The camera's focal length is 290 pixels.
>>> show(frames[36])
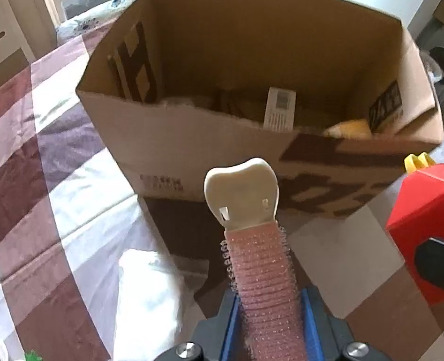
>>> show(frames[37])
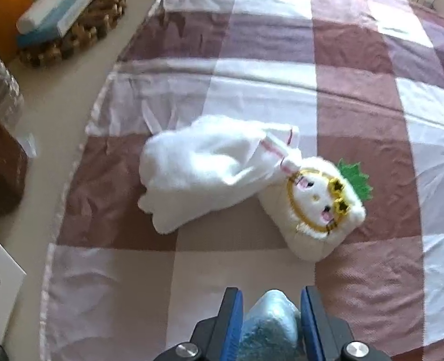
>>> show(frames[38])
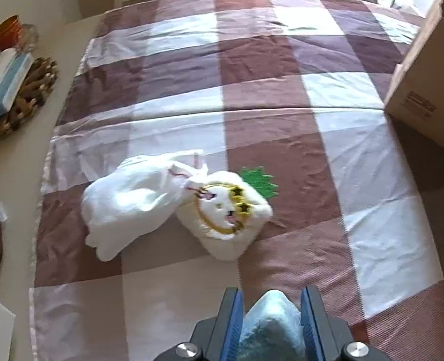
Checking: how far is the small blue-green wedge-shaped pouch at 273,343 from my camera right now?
9.2 centimetres from the camera.
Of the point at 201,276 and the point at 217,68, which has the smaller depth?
That would be the point at 201,276.
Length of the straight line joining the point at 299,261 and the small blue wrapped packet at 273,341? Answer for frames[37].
Approximately 11.8 centimetres.
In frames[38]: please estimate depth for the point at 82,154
About 30.6 centimetres from the camera.
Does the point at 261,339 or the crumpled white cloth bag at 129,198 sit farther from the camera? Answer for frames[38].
That would be the crumpled white cloth bag at 129,198.
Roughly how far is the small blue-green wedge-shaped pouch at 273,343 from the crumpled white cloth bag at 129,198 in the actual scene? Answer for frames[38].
Somewhere around 17.8 centimetres.
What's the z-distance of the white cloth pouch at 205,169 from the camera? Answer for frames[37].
Close to 19.2 centimetres.
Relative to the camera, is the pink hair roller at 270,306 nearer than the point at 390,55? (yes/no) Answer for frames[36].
yes
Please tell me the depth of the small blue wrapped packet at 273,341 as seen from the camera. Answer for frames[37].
Estimated at 9.2 centimetres.
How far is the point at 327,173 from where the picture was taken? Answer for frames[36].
The depth is 18.7 centimetres.
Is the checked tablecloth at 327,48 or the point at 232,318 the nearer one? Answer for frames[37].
Looks like the point at 232,318.
